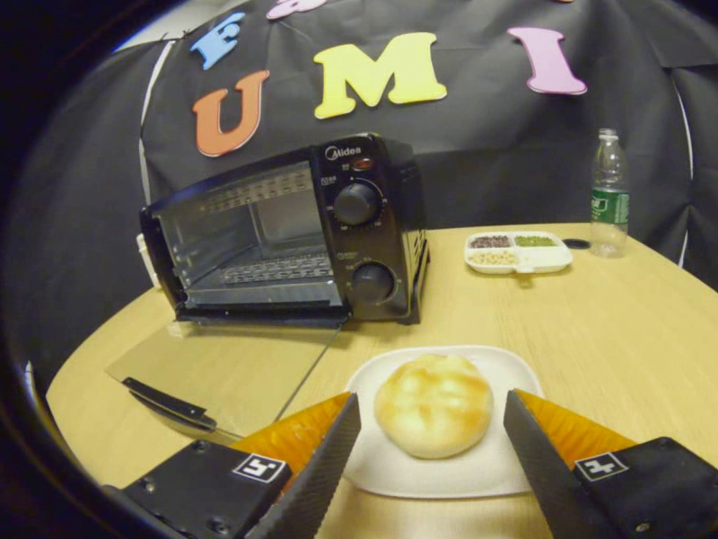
- bread roll (x, y): 433,416
- boxy black electric oven position in the image: 284,230
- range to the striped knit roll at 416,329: Striped knit roll not visible.
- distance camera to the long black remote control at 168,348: Not found.
